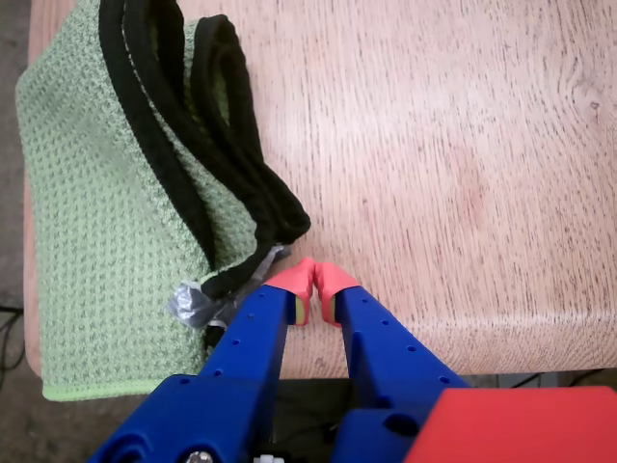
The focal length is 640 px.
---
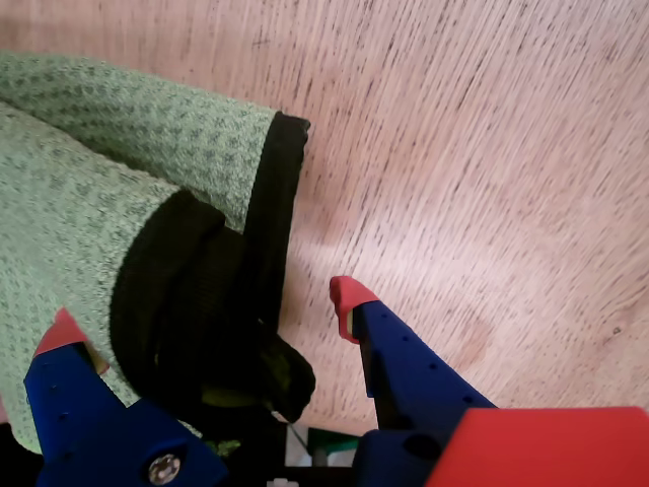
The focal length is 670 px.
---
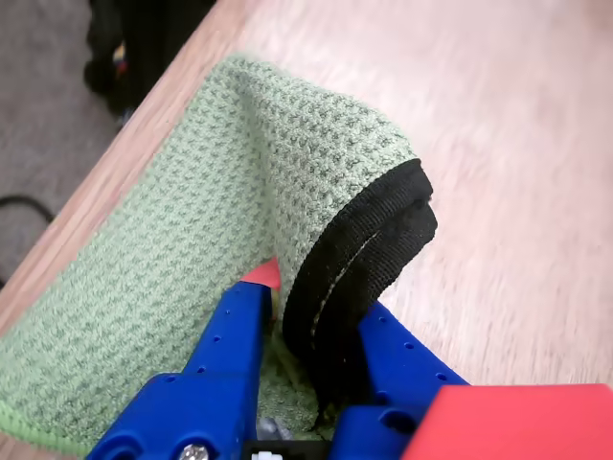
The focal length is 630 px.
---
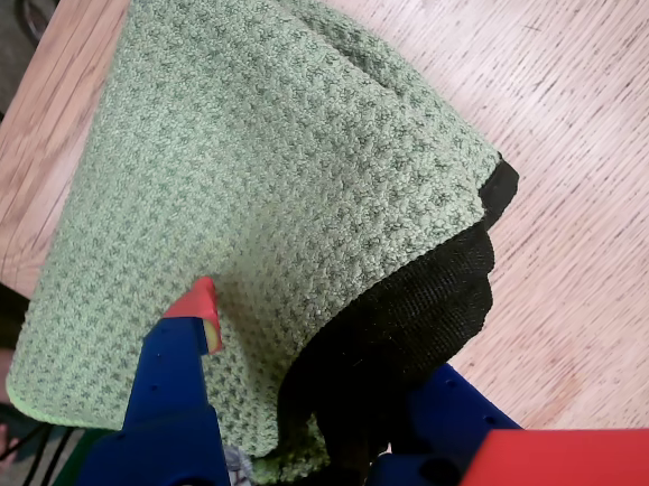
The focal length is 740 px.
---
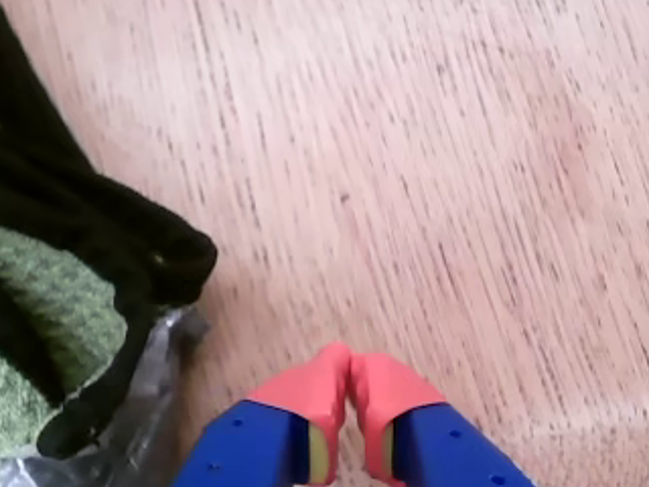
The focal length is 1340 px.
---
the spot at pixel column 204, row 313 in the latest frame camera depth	23.2 cm
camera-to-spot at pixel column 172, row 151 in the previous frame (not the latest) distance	17.6 cm
